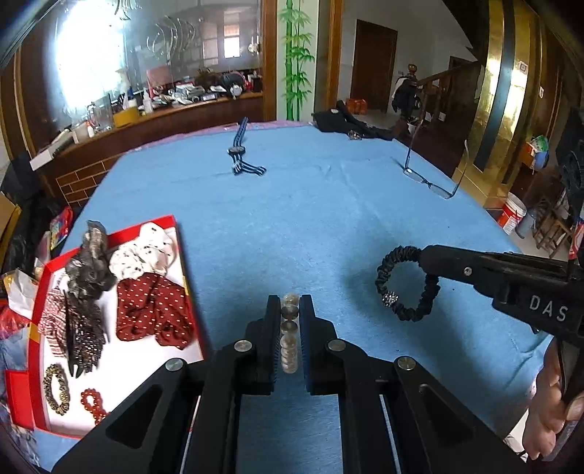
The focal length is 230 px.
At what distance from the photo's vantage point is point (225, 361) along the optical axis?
70 millimetres

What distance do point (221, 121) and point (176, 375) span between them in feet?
2.827

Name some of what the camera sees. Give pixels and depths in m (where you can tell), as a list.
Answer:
- pearl bracelet (290,333)
- blue table (309,226): 0.317 m
- black scrunchie (404,283): 0.250 m
- red dotted scrunchie (153,314): 0.183 m

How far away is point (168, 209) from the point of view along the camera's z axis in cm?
34.0

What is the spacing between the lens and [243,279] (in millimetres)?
251

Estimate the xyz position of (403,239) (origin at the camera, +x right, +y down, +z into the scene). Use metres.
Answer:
(0.169, -0.007, 0.304)

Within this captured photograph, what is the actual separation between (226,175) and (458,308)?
44.8 cm

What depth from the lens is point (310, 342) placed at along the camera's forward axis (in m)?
0.083

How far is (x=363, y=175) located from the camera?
1.421 ft

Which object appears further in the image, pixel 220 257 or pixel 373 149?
pixel 373 149

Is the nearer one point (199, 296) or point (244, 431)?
point (244, 431)

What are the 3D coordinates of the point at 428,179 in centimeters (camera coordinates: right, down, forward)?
(32.9, -15.4, 44.7)

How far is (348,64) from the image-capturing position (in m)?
3.223

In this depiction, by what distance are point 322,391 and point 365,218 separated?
30.0cm

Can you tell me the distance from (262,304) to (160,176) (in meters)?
0.384

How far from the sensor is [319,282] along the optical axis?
252mm

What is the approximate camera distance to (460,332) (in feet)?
0.645

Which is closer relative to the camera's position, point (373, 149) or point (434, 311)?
point (434, 311)
